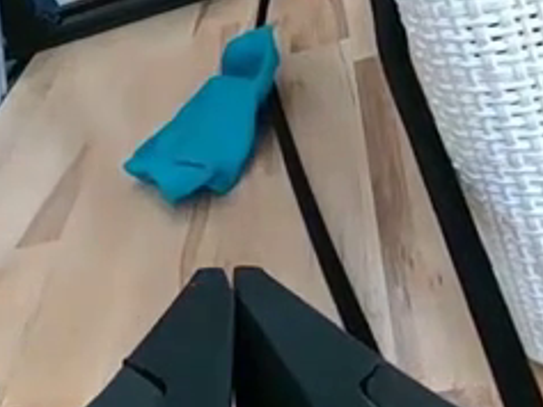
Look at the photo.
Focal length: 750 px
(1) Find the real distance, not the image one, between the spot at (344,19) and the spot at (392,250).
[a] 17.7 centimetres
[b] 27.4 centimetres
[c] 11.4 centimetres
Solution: b
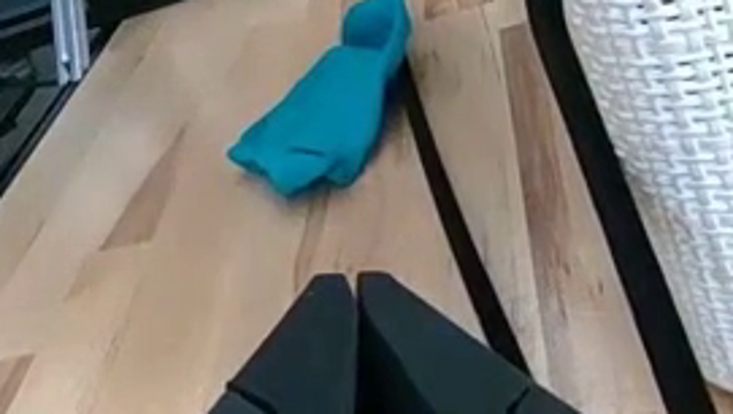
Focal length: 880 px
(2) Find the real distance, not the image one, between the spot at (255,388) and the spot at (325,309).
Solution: 2.1 centimetres.
